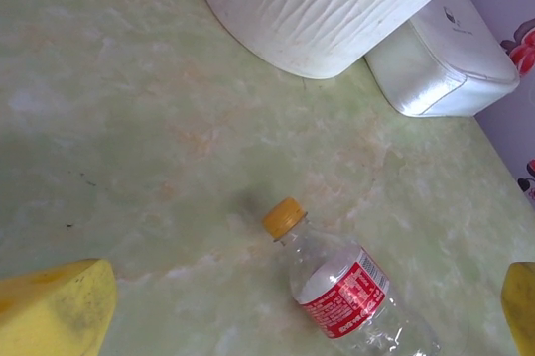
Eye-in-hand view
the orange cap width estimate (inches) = 0.8
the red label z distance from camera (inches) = 10.1
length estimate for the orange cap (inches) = 1.2
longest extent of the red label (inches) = 1.9
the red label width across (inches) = 1.2
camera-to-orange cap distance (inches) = 10.9
